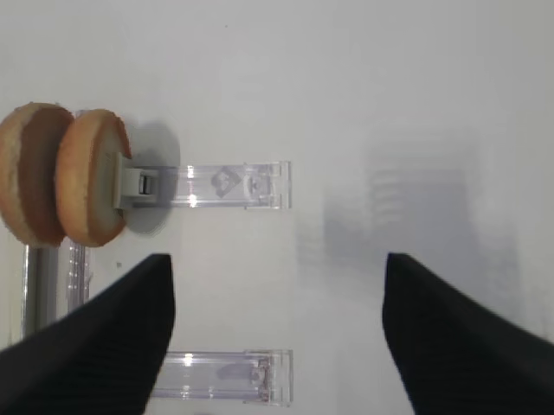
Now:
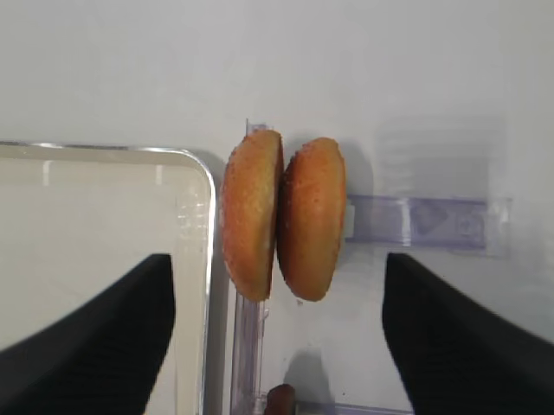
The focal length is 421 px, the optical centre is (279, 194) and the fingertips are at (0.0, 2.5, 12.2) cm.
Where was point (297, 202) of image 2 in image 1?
[58, 158]
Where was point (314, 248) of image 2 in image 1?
[68, 193]
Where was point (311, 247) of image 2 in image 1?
[65, 193]
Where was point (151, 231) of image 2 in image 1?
out of view
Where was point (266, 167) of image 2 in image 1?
[15, 125]
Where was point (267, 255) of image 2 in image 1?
[17, 198]
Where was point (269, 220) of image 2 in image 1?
[15, 167]
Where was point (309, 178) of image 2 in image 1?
[68, 137]
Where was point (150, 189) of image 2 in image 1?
out of view
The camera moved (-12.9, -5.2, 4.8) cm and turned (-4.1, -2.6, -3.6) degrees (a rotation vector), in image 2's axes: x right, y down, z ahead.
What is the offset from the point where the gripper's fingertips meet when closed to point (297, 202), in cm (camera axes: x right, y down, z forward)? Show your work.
In image 1: (58, 158)
Lens distortion: small
Corrected for the turn = (58, 158) rotated by (4.1, 2.6, 3.6) degrees = (83, 115)
Shift in x = 83 - 297 = -214 px
Pixels from centre = 83 - 279 = -196 px
Depth = (focal length × move right - pixels from centre × move ahead) / shift = (421 × (-12.9) - (-196) × 4.8) / (-214) = (-5430.9 - (-940.8)) / (-214) = -4490.1 / (-214) = 21.0 cm
Right of the camera = (x - centre x) × depth / focal length = (297 - 279) × 21.0 / 421 = 0.9 cm
Down from the camera = (y - centre y) × depth / focal length = (202 - 194) × 21.0 / 421 = 0.4 cm
From the fingertips = (right, down, depth) - fingertips = (0.9, 0.4, 21.0) - (0.0, 2.5, 12.2) = (0.9, -2.1, 8.8) cm
Between the fingers? no
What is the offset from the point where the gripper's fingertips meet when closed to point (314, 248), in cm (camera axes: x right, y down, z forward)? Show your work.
In image 1: (68, 193)
Lens distortion: small
Corrected for the turn = (68, 193) rotated by (4.1, 2.6, 3.6) degrees = (92, 151)
Shift in x = 92 - 314 = -222 px
Pixels from centre = 92 - 279 = -187 px
Depth = (focal length × move right - pixels from centre × move ahead) / shift = (421 × (-12.9) - (-187) × 4.8) / (-222) = (-5430.9 - (-897.6)) / (-222) = -4533.3 / (-222) = 20.4 cm
Right of the camera = (x - centre x) × depth / focal length = (314 - 279) × 20.4 / 421 = 1.7 cm
Down from the camera = (y - centre y) × depth / focal length = (248 - 194) × 20.4 / 421 = 2.6 cm
From the fingertips = (right, down, depth) - fingertips = (1.7, 2.6, 20.4) - (0.0, 2.5, 12.2) = (1.7, 0.1, 8.2) cm
Between the fingers? no
